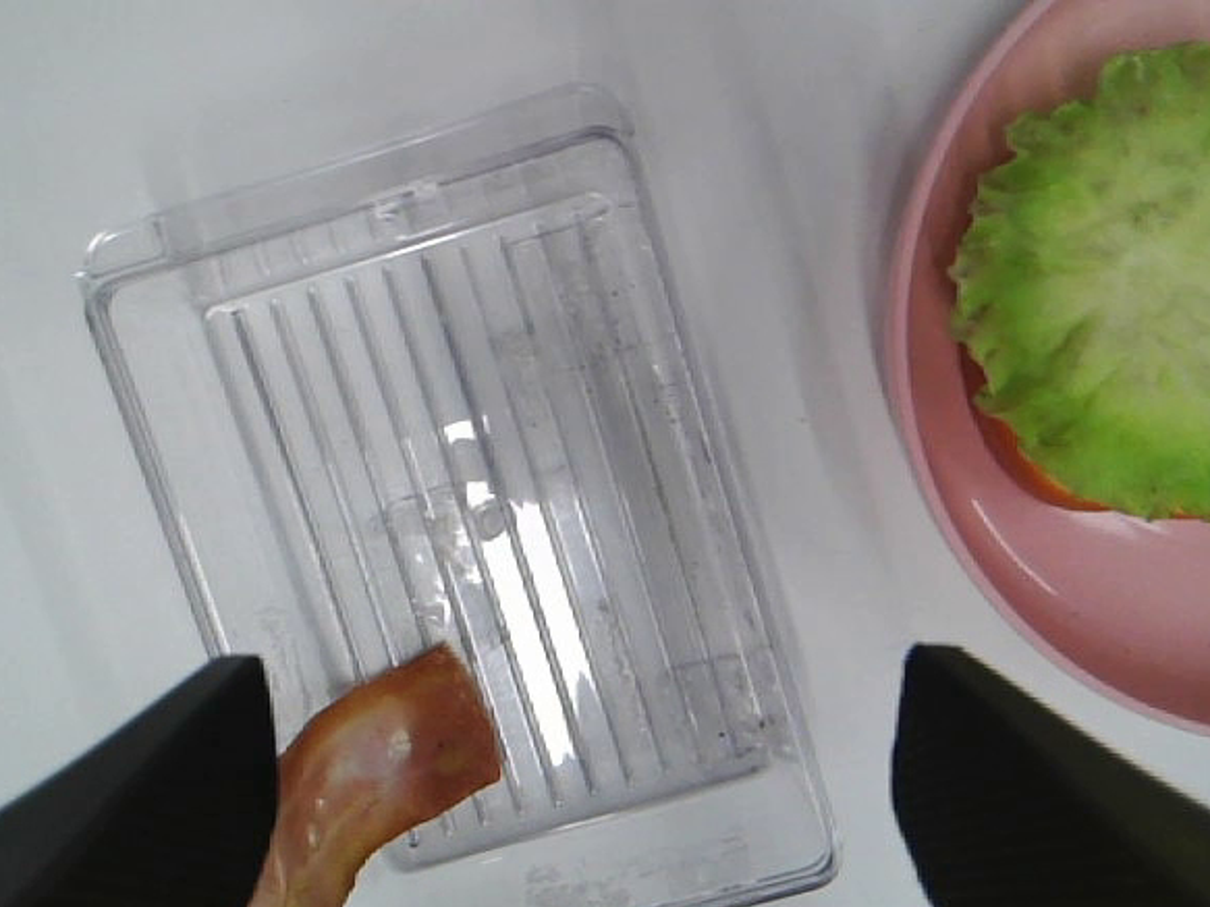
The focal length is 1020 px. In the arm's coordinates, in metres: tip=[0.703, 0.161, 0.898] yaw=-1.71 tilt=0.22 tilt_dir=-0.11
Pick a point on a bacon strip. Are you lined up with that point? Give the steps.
Bacon strip: at (403, 746)
Where the gripper would land: (574, 480)
Gap right in the picture ≈ -0.047 m
Gap up in the picture ≈ -0.076 m
Picture right, in the arm's axes = (cos(yaw), sin(yaw)) = (cos(-1.71), sin(-1.71)) = (-0.139, -0.990)
Picture up, in the arm's axes = (-sin(yaw), cos(yaw)) = (0.990, -0.139)
Move = gap right * picture right + gap up * picture up = -0.047 * (-0.139, -0.990) + (-0.076) * (0.990, -0.139) = (-0.069, 0.057) m
Target = tip + move = (0.703, 0.161) + (-0.069, 0.057) = (0.634, 0.218) m
Distance to move = sqrt((-0.069)^2 + 0.057^2) = 0.089 m
Lined up (within 0.02 m)? 0.089 >= 0.02, so no
